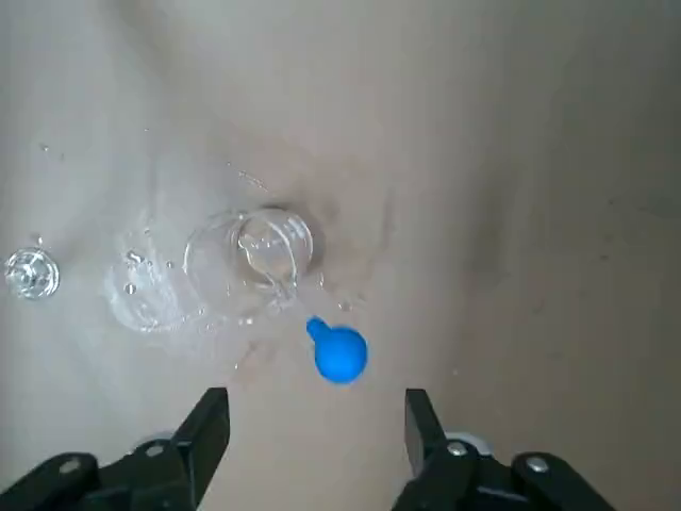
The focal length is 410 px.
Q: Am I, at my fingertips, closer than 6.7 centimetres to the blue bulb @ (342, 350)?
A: No.
